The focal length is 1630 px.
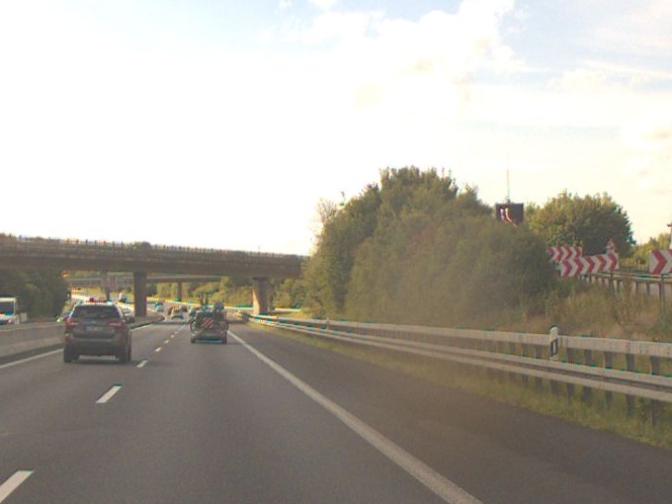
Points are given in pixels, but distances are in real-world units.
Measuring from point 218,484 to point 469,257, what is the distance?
47.7 metres

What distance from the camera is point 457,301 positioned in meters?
61.8

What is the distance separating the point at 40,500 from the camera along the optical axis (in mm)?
13158

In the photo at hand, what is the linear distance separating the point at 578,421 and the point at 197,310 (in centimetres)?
5556

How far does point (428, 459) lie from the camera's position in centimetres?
1733

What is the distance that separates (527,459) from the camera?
17.3 metres

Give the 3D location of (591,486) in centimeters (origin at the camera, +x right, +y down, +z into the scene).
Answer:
(233, 204, 1501)

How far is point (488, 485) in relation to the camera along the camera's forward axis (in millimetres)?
14856

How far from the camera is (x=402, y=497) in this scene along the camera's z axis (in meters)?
13.5

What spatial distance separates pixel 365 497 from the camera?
13.8 meters

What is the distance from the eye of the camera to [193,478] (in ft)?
49.3

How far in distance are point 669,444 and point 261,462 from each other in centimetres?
618

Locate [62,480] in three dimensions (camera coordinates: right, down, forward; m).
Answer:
(-2.50, 1.98, 14.77)

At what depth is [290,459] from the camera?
1700 cm

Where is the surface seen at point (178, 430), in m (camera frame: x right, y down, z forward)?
(-2.05, 2.21, 21.09)
